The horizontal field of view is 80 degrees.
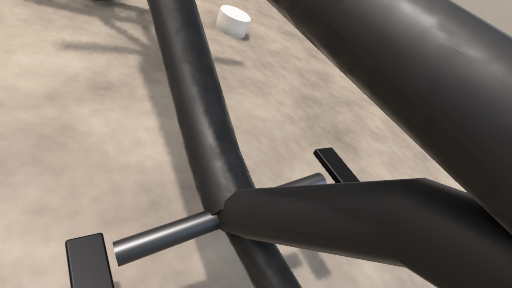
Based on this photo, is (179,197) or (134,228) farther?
(179,197)

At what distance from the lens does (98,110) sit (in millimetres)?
833

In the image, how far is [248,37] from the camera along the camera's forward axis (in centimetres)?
163.7

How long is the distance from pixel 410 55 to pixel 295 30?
6.578ft

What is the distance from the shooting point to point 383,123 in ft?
4.941

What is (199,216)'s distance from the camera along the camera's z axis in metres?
0.471

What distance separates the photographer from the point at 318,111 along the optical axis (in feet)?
4.365

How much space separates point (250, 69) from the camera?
1.370 metres

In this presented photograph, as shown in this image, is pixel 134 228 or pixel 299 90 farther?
pixel 299 90

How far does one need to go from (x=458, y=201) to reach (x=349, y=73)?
0.392ft

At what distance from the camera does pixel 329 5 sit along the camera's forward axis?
0.736 ft

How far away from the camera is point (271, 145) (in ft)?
3.351

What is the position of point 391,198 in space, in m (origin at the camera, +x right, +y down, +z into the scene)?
(0.106, 0.043, 0.240)

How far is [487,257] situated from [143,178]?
2.238 ft

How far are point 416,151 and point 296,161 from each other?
0.737 meters

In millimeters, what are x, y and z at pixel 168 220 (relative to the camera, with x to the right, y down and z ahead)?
(-193, 169, 676)

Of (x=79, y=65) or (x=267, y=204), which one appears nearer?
(x=267, y=204)

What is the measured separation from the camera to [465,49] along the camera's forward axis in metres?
0.169

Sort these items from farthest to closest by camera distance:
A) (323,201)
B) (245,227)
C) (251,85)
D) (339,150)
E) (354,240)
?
(251,85)
(339,150)
(245,227)
(323,201)
(354,240)

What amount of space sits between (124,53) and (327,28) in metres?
1.019

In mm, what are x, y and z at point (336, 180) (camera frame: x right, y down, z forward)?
(149, 67, 564)

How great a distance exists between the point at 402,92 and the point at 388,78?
1.3 cm

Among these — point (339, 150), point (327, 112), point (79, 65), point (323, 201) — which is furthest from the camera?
point (327, 112)
